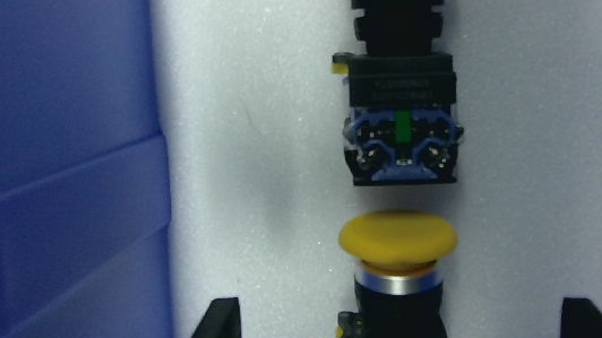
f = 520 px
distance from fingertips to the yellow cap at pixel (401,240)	0.021m.
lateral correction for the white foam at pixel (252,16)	Left.
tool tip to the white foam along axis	0.036m.
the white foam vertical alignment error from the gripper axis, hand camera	Up: 0.091m.
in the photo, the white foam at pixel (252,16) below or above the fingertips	Above.
